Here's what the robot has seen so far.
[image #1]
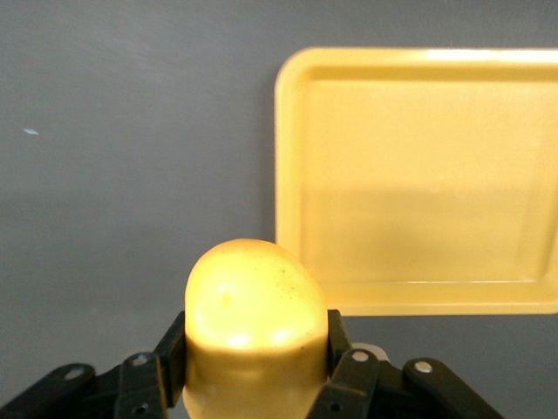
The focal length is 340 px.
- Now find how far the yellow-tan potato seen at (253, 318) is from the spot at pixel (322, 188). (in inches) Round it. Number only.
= 9
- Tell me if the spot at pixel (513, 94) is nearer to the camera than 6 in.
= Nope
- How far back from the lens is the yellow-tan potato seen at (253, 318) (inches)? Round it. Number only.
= 5
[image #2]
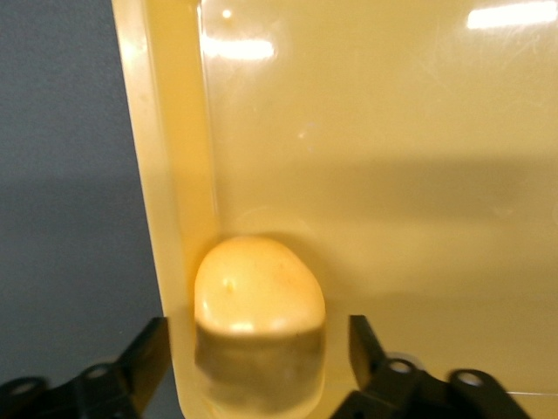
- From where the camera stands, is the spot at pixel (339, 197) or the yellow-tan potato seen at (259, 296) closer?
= yellow-tan potato seen at (259, 296)
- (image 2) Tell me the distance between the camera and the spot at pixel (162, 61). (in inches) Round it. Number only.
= 6
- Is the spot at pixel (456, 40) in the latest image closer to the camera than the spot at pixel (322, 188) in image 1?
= Yep
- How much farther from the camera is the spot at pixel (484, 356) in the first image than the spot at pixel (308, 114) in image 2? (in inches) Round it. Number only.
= 10
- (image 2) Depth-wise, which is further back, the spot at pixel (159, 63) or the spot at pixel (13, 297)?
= spot at pixel (13, 297)
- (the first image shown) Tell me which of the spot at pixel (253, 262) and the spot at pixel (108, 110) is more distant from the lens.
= spot at pixel (108, 110)
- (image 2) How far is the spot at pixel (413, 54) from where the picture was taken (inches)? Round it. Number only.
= 6
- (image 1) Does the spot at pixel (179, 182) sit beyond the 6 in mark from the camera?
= Yep
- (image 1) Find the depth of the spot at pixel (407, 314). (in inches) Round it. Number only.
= 14
